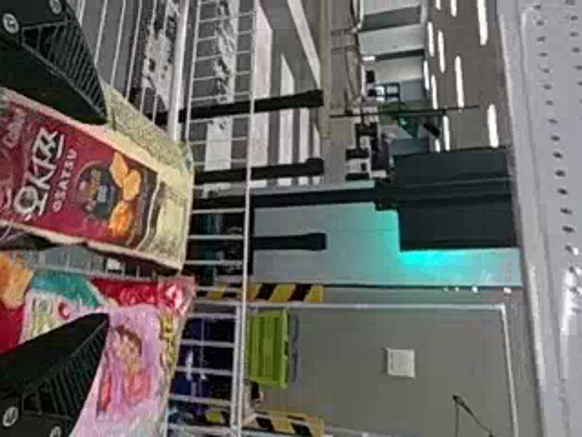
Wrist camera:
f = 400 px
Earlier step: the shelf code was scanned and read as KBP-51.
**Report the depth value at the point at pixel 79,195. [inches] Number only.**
9

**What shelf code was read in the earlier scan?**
The shelf code was read as KBP-51.

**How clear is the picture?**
The picture is rather blurry and low in detail.

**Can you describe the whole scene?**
The view is turned on its side, with two colourful snack-style packages by a white wire rack and dark gripper fingers at the left edge. One package is dark red and cream, and the other is mostly pink. Behind them is a large indoor room with ceiling lights, a bright green plastic item and yellow-and-black striped markings.

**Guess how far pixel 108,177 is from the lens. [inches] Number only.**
10

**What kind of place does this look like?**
An indoor workspace or lab

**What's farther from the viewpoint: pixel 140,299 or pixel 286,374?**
pixel 286,374

